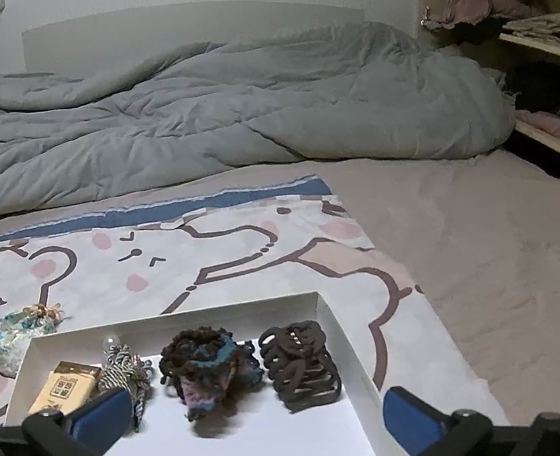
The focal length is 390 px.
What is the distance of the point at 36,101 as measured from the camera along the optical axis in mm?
895

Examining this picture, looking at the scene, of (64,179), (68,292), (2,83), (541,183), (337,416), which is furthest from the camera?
(2,83)

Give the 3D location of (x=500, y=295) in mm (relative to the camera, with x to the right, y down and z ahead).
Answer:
(317, 85, 490)

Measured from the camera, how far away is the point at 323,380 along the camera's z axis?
1.086ft

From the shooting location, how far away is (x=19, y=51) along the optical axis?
1003 mm

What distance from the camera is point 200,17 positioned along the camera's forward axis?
1.136 meters

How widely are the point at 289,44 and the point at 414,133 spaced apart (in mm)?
455

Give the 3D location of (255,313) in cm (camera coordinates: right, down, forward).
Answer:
(-2.5, 8.8, 39.6)

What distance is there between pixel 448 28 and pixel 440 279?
41.83 inches

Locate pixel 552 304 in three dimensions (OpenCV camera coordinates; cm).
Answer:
(40.9, 9.4, 46.9)

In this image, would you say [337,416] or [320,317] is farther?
[320,317]

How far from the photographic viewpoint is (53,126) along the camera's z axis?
838 mm

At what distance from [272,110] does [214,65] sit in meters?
0.302

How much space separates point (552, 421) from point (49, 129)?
3.373 feet

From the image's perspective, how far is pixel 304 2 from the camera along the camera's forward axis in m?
1.217

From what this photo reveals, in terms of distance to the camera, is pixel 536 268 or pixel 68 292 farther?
pixel 536 268

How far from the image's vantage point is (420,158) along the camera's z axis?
0.932m

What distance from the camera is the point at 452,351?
0.367 metres

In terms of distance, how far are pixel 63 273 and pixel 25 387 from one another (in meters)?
0.240

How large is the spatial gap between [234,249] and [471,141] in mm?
752

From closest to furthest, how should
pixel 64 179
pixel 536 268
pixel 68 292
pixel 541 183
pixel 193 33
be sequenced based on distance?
pixel 68 292
pixel 536 268
pixel 64 179
pixel 541 183
pixel 193 33

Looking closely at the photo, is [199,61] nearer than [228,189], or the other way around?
[228,189]

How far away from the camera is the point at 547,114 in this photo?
970mm
